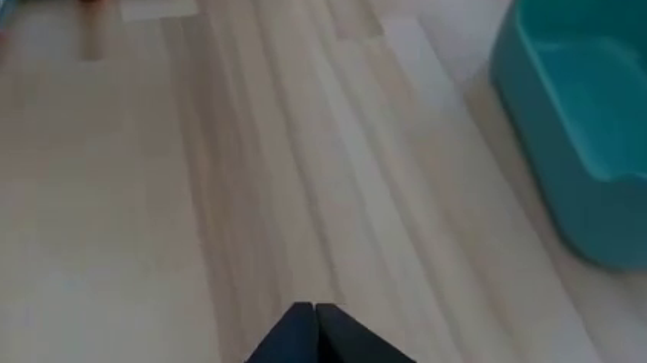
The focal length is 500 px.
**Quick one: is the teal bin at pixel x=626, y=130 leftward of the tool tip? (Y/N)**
N

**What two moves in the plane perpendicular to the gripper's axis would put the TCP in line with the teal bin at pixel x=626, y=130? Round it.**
Right: 0.17 m, then up: 0.02 m

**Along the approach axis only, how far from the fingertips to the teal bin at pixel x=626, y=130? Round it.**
Approx. 0.15 m

